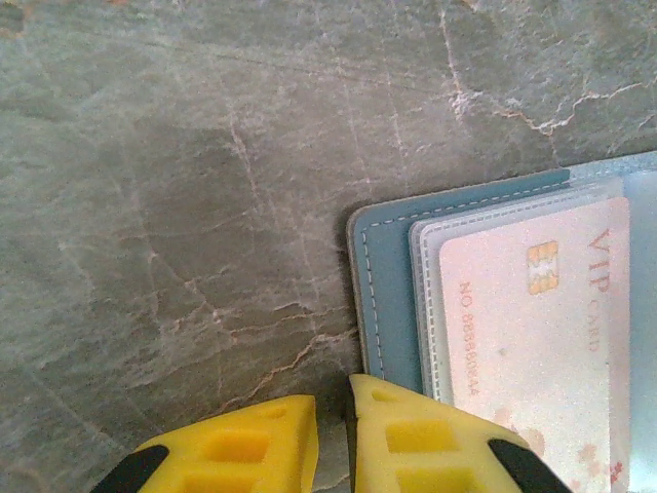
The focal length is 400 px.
Query: Quick one: the point at (320, 423) or the point at (376, 427), which is farther out from the camera? Return JSON.
Result: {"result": "point at (320, 423)"}
Query: Range to the card holder at (385, 298) in mm? Return JSON.
Result: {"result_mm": 86}
Query: Distance of the point at (604, 248) from the lens in mm? Return JSON.
Result: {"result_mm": 97}
Query: Calculate the distance from the card holder at (385, 298) to the point at (604, 248). Report lengths in mm. Return JSON.
Result: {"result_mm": 57}
Query: 130 millimetres: is the point at (249, 80) farther than that from the camera? Return JSON.
Result: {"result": false}
